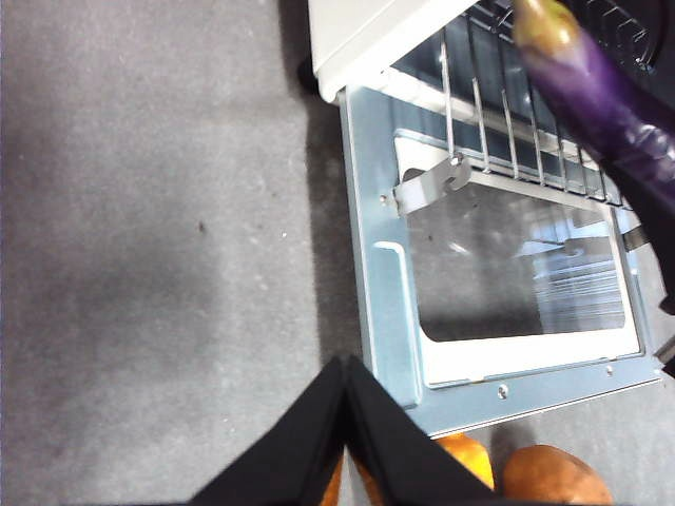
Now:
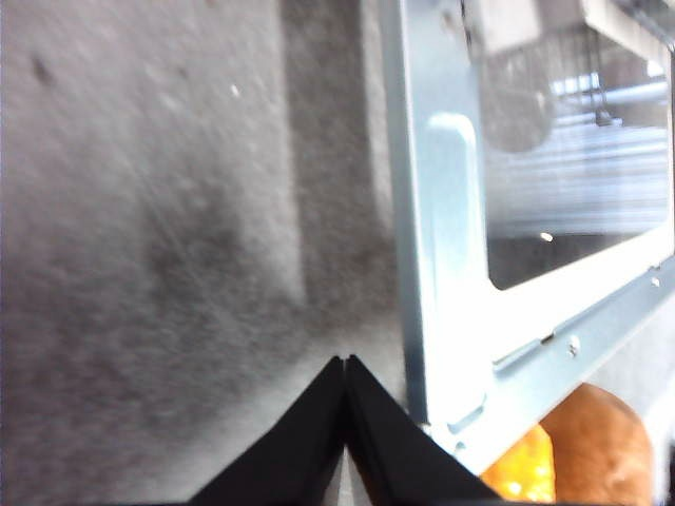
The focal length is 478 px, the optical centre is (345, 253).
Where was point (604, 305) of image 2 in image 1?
[538, 371]
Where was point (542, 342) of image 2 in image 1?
[473, 382]
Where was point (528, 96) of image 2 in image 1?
[487, 235]
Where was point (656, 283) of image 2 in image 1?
[609, 370]
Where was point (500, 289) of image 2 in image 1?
[434, 341]
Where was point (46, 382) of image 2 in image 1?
[189, 363]
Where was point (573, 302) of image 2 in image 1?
[503, 362]
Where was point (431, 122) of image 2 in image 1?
[375, 244]
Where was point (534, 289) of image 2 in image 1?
[463, 346]
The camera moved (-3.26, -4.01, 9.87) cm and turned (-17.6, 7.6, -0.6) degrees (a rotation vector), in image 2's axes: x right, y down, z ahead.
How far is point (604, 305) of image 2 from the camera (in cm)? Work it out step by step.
In image 1: (538, 371)
Lens distortion: small
With the camera's turn undone = (538, 371) rotated by (17.6, -7.6, 0.6) degrees = (463, 221)
Parallax in x = 463 - 604 = -141 px
Pixels from centre = 463 - 345 = 118 px
Depth = (focal length · move right - pixels from centre · move ahead) / parallax = (478 · (-3.26) - 118 · 9.87) / (-141) = (-1558.28 - 1164.66) / (-141) = -2722.94 / (-141) = 19.3 cm
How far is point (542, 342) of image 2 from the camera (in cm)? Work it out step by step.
In image 1: (473, 382)
Lens distortion: small
With the camera's turn undone = (473, 382) rotated by (17.6, -7.6, 0.6) degrees = (403, 232)
Parallax in x = 403 - 542 = -139 px
Pixels from centre = 403 - 345 = 58 px
Depth = (focal length · move right - pixels from centre · move ahead) / parallax = (478 · (-3.26) - 58 · 9.87) / (-139) = (-1558.28 - 572.46) / (-139) = -2130.74 / (-139) = 15.3 cm
